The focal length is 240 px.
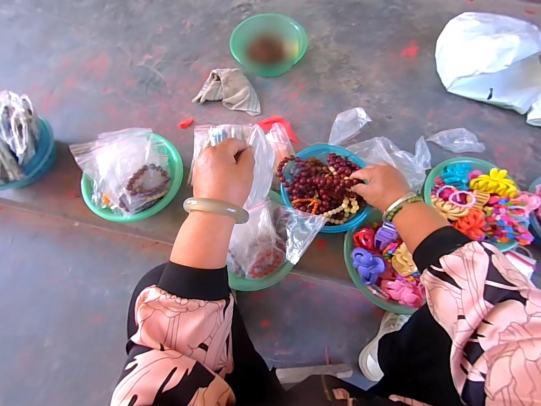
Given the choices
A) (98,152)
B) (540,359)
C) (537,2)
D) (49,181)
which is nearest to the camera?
(540,359)

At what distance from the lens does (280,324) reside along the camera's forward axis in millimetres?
725

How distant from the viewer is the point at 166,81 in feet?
2.572

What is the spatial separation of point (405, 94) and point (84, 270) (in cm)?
118.0

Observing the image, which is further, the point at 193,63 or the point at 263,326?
the point at 193,63

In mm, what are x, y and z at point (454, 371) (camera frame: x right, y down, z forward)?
(222, 203, 289)

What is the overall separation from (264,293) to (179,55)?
0.847 m

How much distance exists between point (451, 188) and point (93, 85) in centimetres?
112.8

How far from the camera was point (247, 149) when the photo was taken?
1.034 ft

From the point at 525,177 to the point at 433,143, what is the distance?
282 mm

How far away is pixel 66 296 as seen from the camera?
2.451ft

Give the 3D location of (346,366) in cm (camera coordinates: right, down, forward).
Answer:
(21.4, 45.8, 67.3)

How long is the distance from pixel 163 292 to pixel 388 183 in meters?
0.363

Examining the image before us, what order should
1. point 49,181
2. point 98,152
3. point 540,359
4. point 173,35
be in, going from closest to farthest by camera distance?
point 540,359, point 98,152, point 49,181, point 173,35

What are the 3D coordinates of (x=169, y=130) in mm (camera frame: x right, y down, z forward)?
(-305, -218, 720)

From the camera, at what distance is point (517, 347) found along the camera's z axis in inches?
8.75

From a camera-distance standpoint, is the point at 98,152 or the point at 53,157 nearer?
the point at 98,152

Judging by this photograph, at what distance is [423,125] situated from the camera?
0.742 metres

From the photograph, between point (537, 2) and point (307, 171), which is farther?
point (537, 2)

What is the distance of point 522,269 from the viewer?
1.914 feet

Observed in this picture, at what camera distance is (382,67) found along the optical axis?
806 millimetres

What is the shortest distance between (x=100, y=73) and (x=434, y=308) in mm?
1107

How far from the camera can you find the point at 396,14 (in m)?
0.891
